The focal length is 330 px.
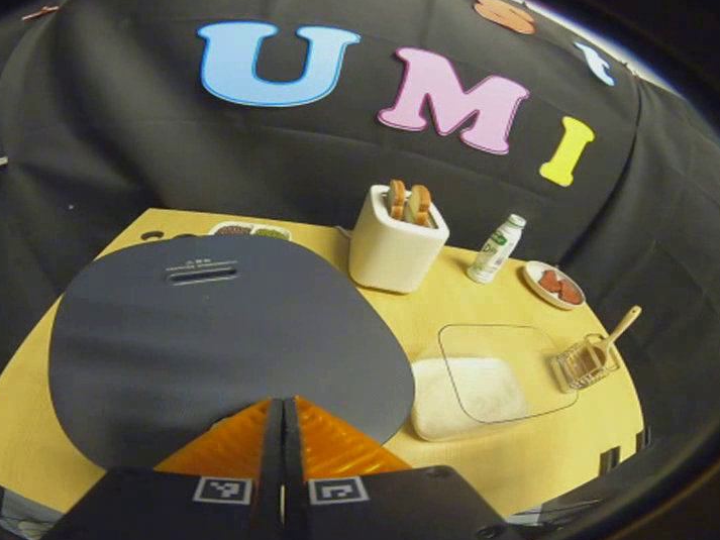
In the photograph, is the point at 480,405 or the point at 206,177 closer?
the point at 480,405

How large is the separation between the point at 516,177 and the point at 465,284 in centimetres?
40.0

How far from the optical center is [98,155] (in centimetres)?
55.2

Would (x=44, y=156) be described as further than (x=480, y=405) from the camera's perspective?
Yes

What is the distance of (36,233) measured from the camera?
0.589 m

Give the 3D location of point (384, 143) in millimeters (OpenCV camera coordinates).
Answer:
(72, -341, 722)

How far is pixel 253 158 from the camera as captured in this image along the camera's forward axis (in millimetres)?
689

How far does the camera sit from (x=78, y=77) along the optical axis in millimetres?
374

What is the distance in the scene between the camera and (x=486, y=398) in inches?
16.80

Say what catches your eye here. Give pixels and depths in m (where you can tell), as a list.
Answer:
- small bottle (496, 249): 0.670 m
- yellow table (525, 466)
- white toaster (394, 249): 0.554 m
- chopstick holder (586, 360)
- wooden spoon (620, 328)
- plate (552, 284): 0.801 m

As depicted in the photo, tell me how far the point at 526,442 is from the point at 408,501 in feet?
1.536

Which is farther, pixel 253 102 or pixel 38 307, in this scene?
pixel 38 307

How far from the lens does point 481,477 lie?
0.316 meters

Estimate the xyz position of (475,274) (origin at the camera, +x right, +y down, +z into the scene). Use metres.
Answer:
(0.275, 0.009, 0.730)

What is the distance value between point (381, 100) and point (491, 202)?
43.6 centimetres

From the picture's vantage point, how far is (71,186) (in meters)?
0.571

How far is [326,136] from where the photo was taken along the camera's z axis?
2.243 ft

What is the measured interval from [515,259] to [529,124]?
475mm
